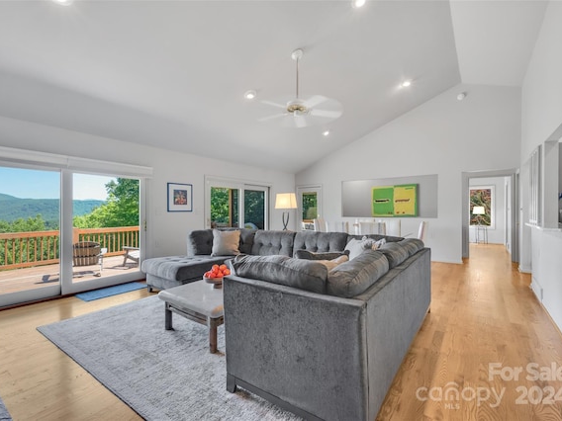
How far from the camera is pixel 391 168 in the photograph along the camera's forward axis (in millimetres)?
6606

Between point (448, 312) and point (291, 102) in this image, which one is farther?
point (448, 312)

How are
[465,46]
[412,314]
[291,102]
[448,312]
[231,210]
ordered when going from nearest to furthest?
[412,314] < [291,102] < [448,312] < [465,46] < [231,210]

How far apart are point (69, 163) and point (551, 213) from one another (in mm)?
6036

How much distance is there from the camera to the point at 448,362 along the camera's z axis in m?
2.12

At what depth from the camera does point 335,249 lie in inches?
141

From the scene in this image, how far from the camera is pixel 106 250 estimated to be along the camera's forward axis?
420cm

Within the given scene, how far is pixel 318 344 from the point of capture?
1.36 m

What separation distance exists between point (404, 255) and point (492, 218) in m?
8.76

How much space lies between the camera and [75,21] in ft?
7.52

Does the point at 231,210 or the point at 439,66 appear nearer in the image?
the point at 439,66

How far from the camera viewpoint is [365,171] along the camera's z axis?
22.8 ft

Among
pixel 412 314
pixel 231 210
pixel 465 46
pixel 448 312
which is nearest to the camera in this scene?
pixel 412 314

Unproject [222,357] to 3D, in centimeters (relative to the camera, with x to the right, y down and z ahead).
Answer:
(-47, 117, 218)

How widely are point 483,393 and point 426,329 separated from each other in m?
0.92

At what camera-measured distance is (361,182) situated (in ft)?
23.1

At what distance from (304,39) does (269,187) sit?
4.40m

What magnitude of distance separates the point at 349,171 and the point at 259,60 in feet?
14.4

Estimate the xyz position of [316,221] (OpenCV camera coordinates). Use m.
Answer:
(0.73, 0.24, 5.80)

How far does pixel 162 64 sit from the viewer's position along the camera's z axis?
9.94ft

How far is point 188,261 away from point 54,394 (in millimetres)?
2179

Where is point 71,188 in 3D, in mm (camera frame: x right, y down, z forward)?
(-2930, -311, 3772)

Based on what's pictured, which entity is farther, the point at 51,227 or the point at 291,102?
the point at 51,227
